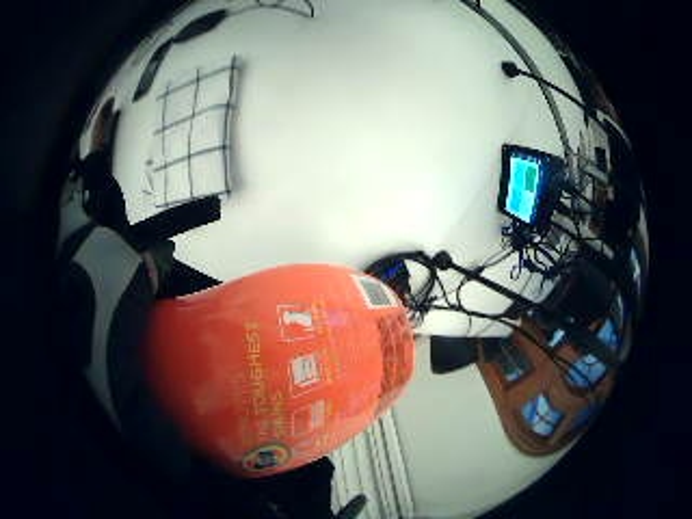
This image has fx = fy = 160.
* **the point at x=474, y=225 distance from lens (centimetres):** 26.6
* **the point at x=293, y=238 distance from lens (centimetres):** 24.0
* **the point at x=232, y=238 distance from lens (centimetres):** 22.4
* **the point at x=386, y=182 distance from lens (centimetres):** 21.2
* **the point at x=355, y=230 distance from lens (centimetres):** 24.5
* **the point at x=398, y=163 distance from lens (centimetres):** 19.9
